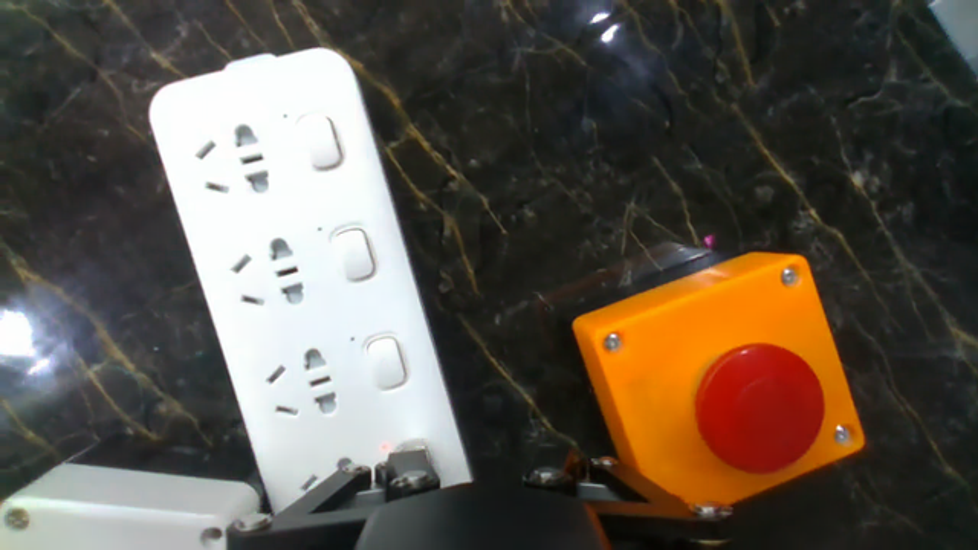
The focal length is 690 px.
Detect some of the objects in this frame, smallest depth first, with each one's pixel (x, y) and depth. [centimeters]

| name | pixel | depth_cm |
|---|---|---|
| orange emergency stop button | [760, 408] | 21.2 |
| white power strip | [272, 165] | 25.0 |

